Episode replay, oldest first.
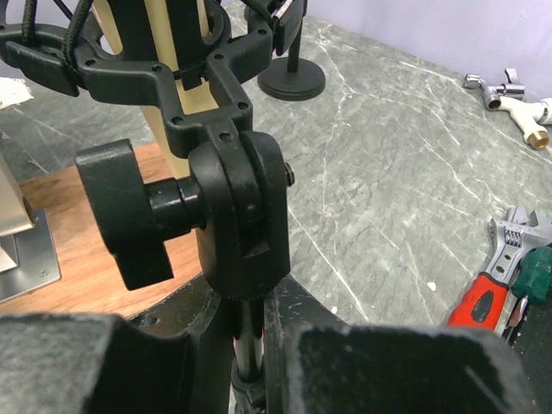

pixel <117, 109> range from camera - 0.542 m
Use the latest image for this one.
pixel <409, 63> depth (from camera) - 0.667 m
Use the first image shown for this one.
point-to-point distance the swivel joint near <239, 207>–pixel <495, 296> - 0.373 m
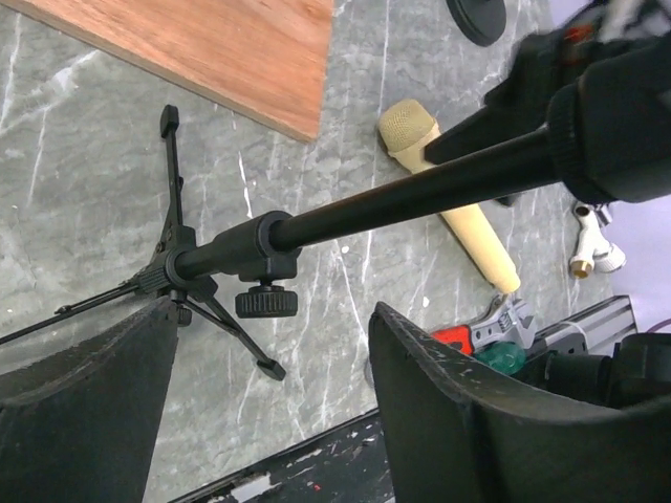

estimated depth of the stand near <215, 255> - 0.176 m
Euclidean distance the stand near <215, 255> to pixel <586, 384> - 0.458 m
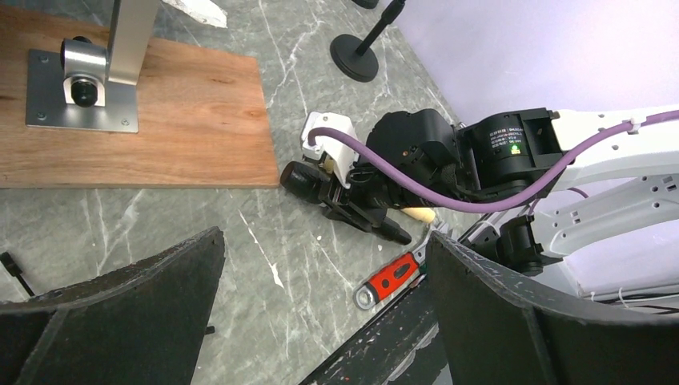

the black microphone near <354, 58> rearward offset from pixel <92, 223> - 0.327 m
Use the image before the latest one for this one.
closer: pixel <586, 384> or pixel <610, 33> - Pixel <610, 33>
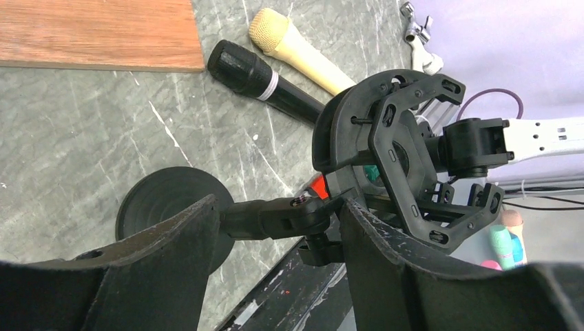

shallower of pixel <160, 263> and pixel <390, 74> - Pixel <160, 263>
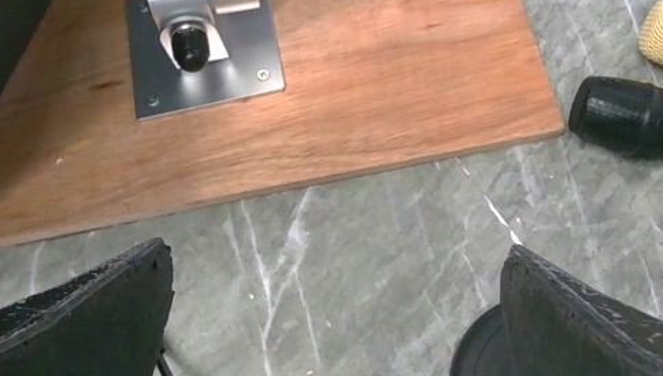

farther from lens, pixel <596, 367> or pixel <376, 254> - Pixel <376, 254>
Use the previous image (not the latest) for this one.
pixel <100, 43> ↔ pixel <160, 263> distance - 0.249 m
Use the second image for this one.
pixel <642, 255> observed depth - 0.723 m
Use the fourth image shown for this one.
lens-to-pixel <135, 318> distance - 0.071 m
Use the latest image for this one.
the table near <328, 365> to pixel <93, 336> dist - 0.256 m
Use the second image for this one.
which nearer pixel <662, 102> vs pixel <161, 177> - Pixel <662, 102>
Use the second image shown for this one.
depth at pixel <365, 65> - 0.434 m
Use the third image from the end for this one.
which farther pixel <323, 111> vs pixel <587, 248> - Pixel <587, 248>
